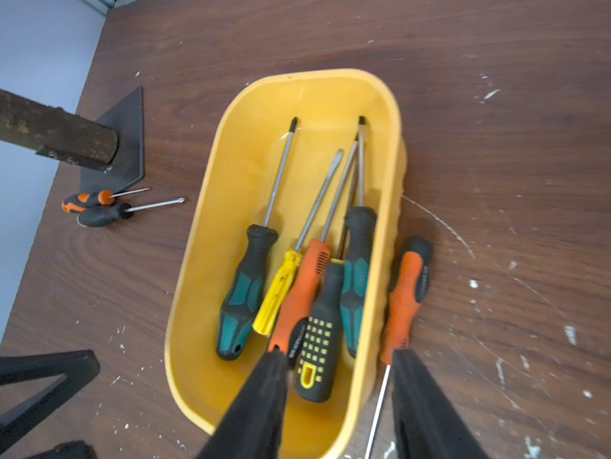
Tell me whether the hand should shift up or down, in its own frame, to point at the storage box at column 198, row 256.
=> Move down.
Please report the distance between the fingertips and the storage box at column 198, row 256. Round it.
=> About 0.21 m from the storage box at column 198, row 256.
